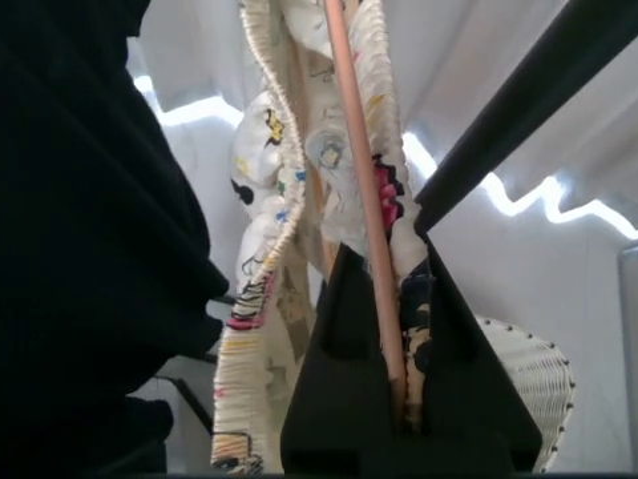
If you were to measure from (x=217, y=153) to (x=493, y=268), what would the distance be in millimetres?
873

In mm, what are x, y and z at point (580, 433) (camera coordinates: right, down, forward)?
(722, 535, 1136)

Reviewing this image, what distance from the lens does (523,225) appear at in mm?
1283

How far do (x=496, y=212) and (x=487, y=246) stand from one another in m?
0.116

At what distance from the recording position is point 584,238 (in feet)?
4.211

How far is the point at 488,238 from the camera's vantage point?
126.4cm

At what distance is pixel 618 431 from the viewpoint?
115.4 cm

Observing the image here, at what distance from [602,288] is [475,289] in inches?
16.19

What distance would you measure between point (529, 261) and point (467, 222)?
0.223 meters

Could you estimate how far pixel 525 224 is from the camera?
4.213 ft

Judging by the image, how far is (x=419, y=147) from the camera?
1253mm

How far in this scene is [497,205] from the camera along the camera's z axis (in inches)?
50.59

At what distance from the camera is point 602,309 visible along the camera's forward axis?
4.056 ft

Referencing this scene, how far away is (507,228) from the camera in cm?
127.5

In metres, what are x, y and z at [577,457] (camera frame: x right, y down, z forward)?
(0.703, 0.592, 1.118)

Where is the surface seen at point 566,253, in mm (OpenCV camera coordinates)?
(761, 42, 1270)
